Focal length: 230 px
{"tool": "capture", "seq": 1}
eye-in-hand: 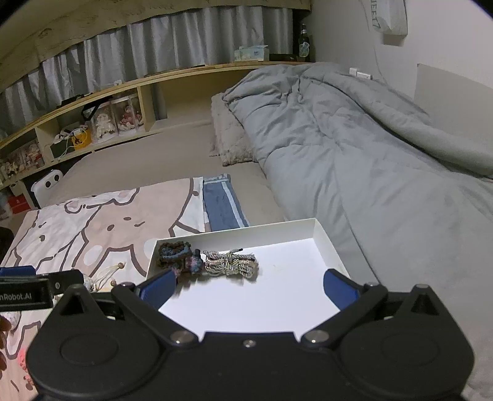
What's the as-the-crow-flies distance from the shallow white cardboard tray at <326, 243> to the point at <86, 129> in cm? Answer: 135.6
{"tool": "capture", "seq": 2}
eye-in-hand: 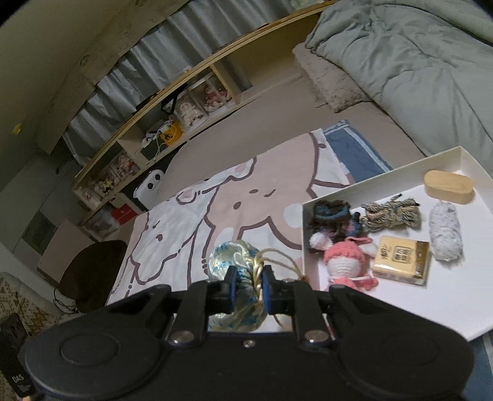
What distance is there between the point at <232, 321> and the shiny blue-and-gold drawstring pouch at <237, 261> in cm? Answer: 3.4
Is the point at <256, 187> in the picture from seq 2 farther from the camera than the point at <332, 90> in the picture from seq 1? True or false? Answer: False
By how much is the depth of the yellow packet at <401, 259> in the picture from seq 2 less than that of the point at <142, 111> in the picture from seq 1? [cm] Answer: 72.2
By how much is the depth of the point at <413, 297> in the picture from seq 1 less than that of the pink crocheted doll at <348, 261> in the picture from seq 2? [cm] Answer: 19.9
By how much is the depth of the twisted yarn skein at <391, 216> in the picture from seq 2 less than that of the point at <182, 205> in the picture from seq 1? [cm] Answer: 28.1
